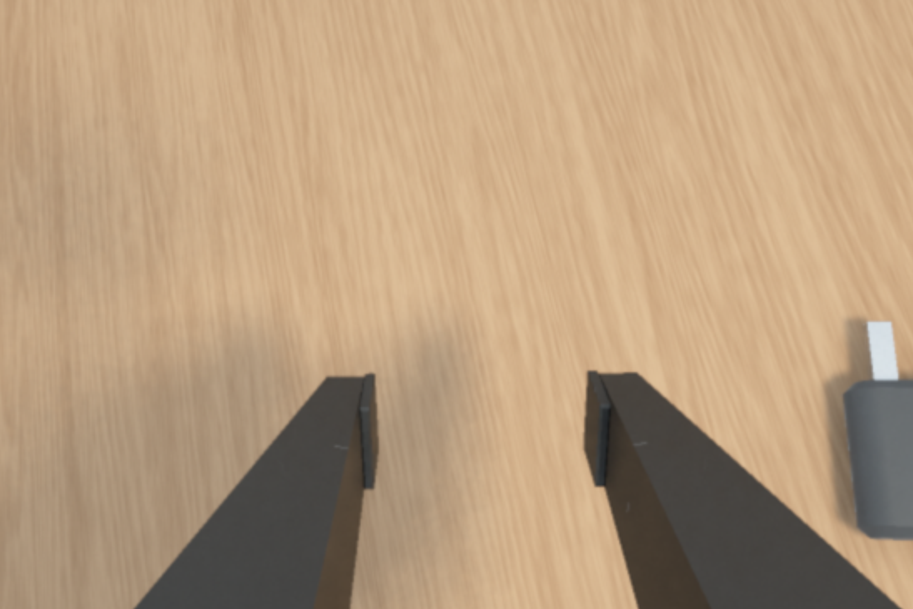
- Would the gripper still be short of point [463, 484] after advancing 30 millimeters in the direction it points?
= yes
